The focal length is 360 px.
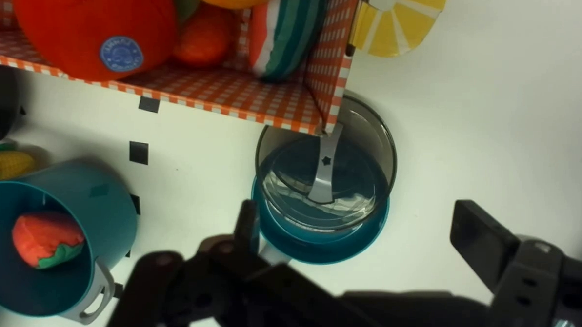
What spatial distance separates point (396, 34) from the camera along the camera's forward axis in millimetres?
181

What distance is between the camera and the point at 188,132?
0.32 meters

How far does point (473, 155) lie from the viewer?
0.30 m

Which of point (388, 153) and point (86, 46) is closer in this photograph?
point (86, 46)

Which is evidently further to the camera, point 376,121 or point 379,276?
point 379,276

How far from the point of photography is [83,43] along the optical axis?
0.568 ft

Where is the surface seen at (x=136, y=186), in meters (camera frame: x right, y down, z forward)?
(-0.145, 0.022, 0.333)

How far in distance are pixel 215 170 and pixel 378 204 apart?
14.5cm

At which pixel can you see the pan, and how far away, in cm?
(356, 219), 29.2 cm

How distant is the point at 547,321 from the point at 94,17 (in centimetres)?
20.2

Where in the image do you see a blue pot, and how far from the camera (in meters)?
[103, 204], 0.291 meters

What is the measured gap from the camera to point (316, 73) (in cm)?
25.4

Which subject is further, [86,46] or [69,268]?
[69,268]

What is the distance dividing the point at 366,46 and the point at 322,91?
0.05 metres

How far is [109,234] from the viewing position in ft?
0.94

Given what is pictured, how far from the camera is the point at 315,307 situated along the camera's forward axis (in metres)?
0.08

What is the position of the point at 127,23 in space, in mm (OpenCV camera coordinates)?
(-81, -70, 177)

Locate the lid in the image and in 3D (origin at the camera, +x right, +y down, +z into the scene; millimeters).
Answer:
(302, 170), at (9, 6, 287)

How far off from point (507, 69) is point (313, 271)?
0.775ft

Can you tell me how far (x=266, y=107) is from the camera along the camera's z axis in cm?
21.8
